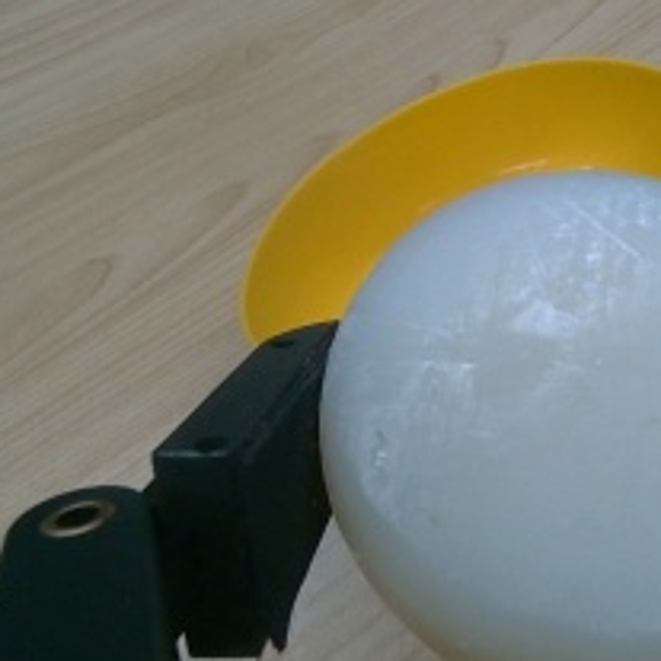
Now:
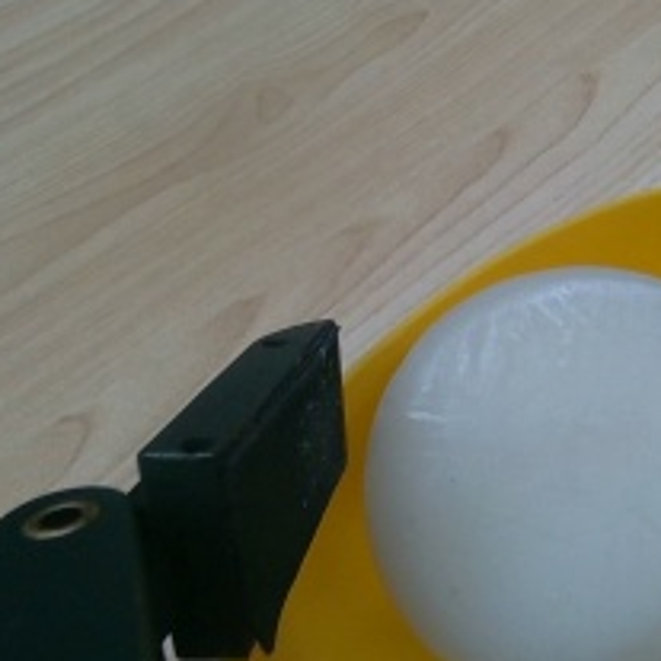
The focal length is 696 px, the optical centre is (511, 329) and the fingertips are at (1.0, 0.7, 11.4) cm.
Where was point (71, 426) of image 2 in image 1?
[97, 266]
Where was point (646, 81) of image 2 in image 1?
[544, 45]
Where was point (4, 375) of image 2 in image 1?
[43, 233]
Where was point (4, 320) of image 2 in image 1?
[43, 197]
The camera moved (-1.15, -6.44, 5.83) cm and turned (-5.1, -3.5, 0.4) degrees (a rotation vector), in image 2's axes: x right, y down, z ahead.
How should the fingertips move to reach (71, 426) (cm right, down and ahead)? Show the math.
In image 1: (97, 266)
Lens distortion: small
Corrected for the turn = (97, 266) rotated by (5.1, 3.5, -0.4) degrees = (148, 209)
Disparity in y = 209 - 426 = -217 px
Pixels from centre = 209 - 329 = -120 px
Depth = (focal length · move down - pixels from centre · move ahead) / disparity = (696 · (-6.44) - (-120) · 5.83) / (-217) = (-4482.24 - (-699.6)) / (-217) = -3782.64 / (-217) = 17.4 cm
Right of the camera = (x - centre x) · depth / focal length = (71 - 511) · 17.4 / 696 = -11.0 cm
Down from the camera = (y - centre y) · depth / focal length = (426 - 329) · 17.4 / 696 = 2.4 cm
From the fingertips = (right, down, depth) - fingertips = (-11.0, 2.4, 17.4) - (1.0, 0.7, 11.4) = (-12.0, 1.7, 6.0) cm
If I closed now, would that point be between the fingertips? no
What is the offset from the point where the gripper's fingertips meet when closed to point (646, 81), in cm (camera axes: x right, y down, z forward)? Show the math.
In image 1: (544, 45)
Lens distortion: small
Corrected for the turn = (544, 45) rotated by (5.1, 3.5, -0.4) degrees = (587, -32)
Disparity in y = -32 - 81 = -113 px
Pixels from centre = -32 - 329 = -361 px
Depth = (focal length · move down - pixels from centre · move ahead) / disparity = (696 · (-6.44) - (-361) · 5.83) / (-113) = (-4482.24 - (-2104.63)) / (-113) = -2377.61 / (-113) = 21.0 cm
Right of the camera = (x - centre x) · depth / focal length = (646 - 511) · 21.0 / 696 = 4.1 cm
Down from the camera = (y - centre y) · depth / focal length = (81 - 329) · 21.0 / 696 = -7.5 cm
From the fingertips = (right, down, depth) - fingertips = (4.1, -7.5, 21.0) - (1.0, 0.7, 11.4) = (3.1, -8.2, 9.6) cm
If I closed now, would that point be between the fingertips? no
